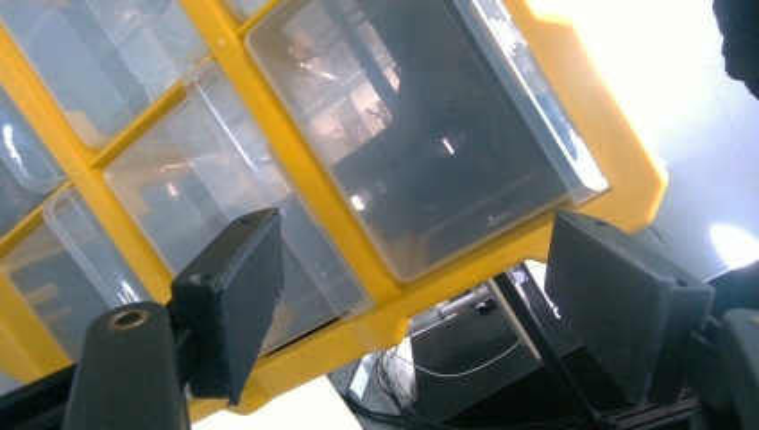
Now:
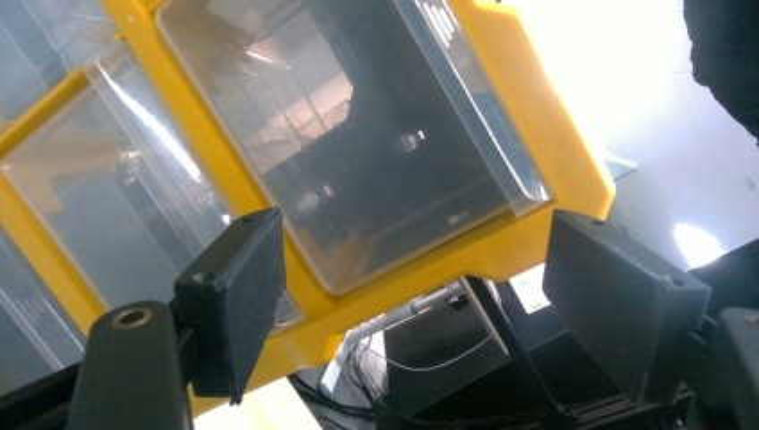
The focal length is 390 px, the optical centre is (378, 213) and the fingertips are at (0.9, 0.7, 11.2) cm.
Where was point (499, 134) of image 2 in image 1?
[560, 130]
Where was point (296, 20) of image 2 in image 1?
[343, 41]
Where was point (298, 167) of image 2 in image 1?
[351, 168]
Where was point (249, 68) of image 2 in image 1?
[312, 82]
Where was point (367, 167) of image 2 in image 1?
[417, 167]
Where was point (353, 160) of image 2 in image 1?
[400, 161]
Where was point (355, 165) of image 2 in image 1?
[403, 166]
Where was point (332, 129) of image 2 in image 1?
[377, 135]
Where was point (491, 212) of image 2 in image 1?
[549, 202]
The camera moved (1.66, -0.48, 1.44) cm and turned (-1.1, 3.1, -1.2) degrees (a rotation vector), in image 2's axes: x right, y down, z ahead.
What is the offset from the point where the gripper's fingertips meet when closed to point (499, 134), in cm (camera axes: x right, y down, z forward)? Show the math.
In image 1: (560, 130)
Lens distortion: small
With the camera's turn undone = (560, 130) rotated by (1.1, -3.1, 1.2) degrees = (537, 128)
Shift in x = 537 - 499 = 38 px
Pixels from centre = 537 - 378 = 159 px
Depth = (focal length * move right - pixels from centre * move ahead) / shift = (390 * 1.66 - 159 * 1.44) / 38 = (647.4 - 228.96) / 38 = 418.44 / 38 = 11.0 cm
Right of the camera = (x - centre x) * depth / focal length = (499 - 378) * 11.0 / 390 = 3.4 cm
Down from the camera = (y - centre y) * depth / focal length = (134 - 213) * 11.0 / 390 = -2.2 cm
From the fingertips = (right, down, depth) - fingertips = (3.4, -2.2, 11.0) - (0.9, 0.7, 11.2) = (2.5, -2.9, -0.2) cm
Between the fingers? no
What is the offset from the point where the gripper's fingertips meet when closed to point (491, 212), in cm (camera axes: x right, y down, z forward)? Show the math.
In image 1: (549, 202)
Lens distortion: small
With the camera's turn undone = (549, 202) rotated by (1.1, -3.1, 1.2) degrees = (525, 198)
Shift in x = 525 - 491 = 34 px
Pixels from centre = 525 - 378 = 147 px
Depth = (focal length * move right - pixels from centre * move ahead) / shift = (390 * 1.66 - 147 * 1.44) / 34 = (647.4 - 211.68) / 34 = 435.72 / 34 = 12.8 cm
Right of the camera = (x - centre x) * depth / focal length = (491 - 378) * 12.8 / 390 = 3.7 cm
Down from the camera = (y - centre y) * depth / focal length = (212 - 213) * 12.8 / 390 = 0.0 cm
From the fingertips = (right, down, depth) - fingertips = (3.7, 0.0, 12.8) - (0.9, 0.7, 11.2) = (2.8, -0.7, 1.6) cm
Between the fingers? no
